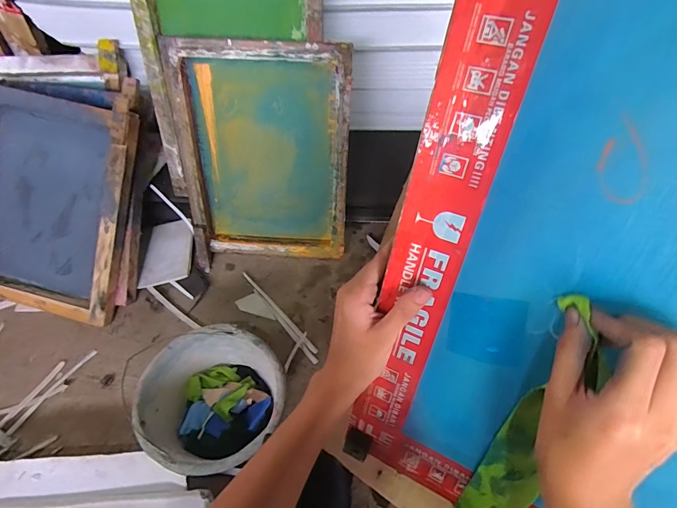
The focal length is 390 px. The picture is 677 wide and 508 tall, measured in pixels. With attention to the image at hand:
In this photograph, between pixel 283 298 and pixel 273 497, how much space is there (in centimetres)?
65.4

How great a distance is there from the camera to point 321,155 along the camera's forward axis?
0.880m

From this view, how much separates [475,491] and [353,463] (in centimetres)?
11.8

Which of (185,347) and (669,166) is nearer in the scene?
(669,166)

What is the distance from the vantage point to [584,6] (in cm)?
18.5

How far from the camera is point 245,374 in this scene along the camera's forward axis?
2.622 ft

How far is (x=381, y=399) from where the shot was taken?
1.102 ft

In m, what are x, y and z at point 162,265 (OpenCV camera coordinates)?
(-0.438, 0.030, 0.963)

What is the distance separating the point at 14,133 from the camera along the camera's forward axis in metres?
0.895

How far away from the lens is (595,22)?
0.186 metres

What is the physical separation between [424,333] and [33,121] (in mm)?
1036

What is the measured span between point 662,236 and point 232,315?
835mm

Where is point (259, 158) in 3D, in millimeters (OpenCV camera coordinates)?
(-177, -213, 871)

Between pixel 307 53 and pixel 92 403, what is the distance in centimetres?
83.3

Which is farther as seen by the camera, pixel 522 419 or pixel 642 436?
pixel 522 419

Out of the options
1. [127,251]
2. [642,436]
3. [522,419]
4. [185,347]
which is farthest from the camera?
[127,251]

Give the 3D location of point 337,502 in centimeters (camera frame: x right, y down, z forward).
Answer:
(-0.1, 27.0, 41.7)

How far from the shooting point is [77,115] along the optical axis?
858 millimetres

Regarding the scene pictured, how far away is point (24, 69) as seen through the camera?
0.925 m

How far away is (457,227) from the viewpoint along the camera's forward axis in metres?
0.252

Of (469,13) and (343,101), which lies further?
(343,101)

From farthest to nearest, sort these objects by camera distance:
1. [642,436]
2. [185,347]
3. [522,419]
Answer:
[185,347]
[522,419]
[642,436]

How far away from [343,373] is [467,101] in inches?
8.19
